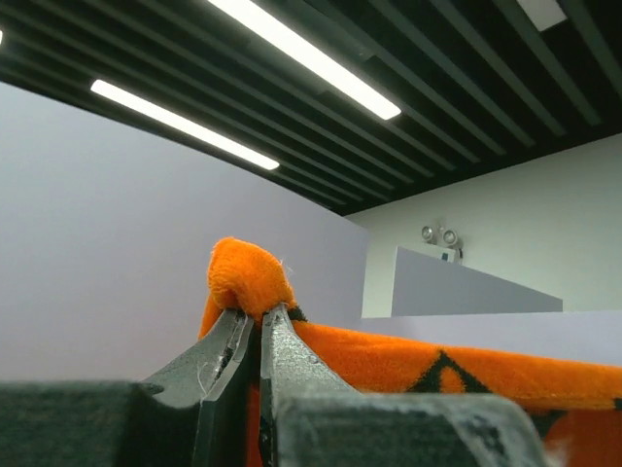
From where the picture was taken, the pillowcase seen at <250, 277> is about 0.13m away.
Measured from the camera, the spot at <545, 92> is 3.28m away.
The z-distance from the camera to the spot at <252, 226> is 1.01m.
The range from the camera to the spot at <502, 108> is 3.41m.
The distance from the camera to the spot at <13, 134> is 0.72m.
The spot at <613, 127> lies at roughly 3.47m from the camera.
Taking depth into account, the spot at <545, 92> and the pillowcase seen at <250, 277> are 3.78m apart.
The distance between the lens and the spot at <523, 262> is 3.65m.
